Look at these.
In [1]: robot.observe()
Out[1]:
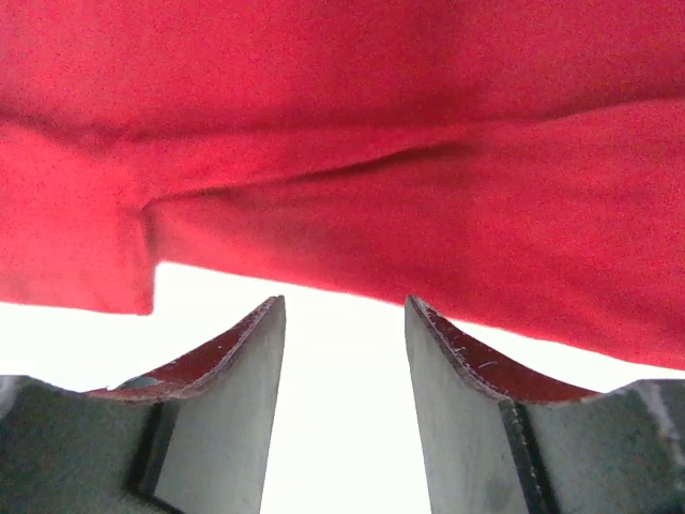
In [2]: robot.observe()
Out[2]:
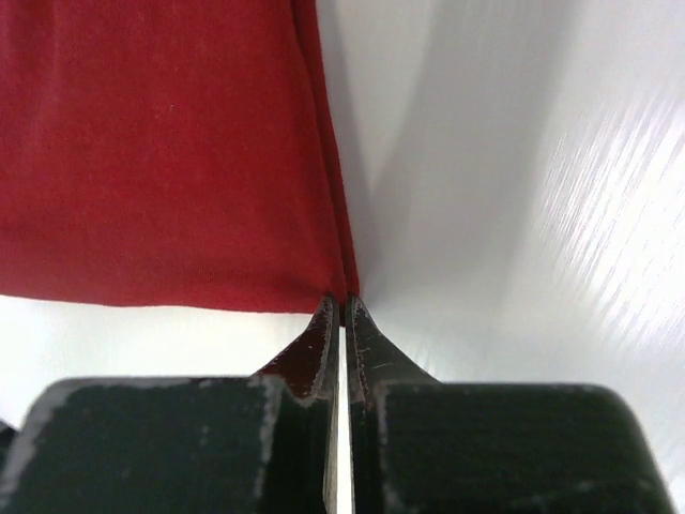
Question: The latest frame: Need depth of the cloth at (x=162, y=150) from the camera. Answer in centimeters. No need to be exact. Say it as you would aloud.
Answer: fifteen centimetres

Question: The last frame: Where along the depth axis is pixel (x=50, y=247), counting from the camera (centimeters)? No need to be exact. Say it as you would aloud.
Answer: twenty centimetres

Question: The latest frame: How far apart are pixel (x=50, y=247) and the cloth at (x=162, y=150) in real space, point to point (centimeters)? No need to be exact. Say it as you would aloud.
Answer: nine centimetres

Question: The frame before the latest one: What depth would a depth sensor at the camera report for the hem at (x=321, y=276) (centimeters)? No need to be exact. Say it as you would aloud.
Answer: twenty-five centimetres

